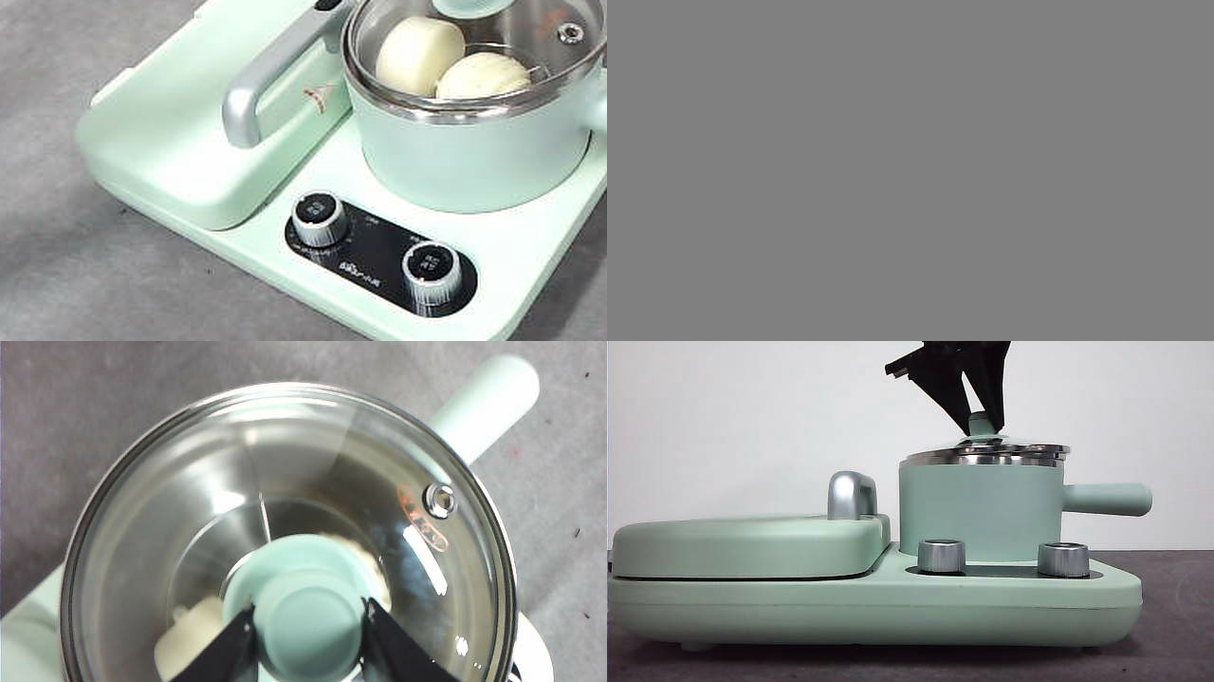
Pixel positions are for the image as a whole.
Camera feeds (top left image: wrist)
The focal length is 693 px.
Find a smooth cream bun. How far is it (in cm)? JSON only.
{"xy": [420, 53], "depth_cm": 43.9}
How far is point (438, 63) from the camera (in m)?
0.443
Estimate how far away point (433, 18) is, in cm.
45.2
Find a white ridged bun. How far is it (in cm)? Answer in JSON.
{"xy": [484, 76], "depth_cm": 42.0}
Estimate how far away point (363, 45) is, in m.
0.441
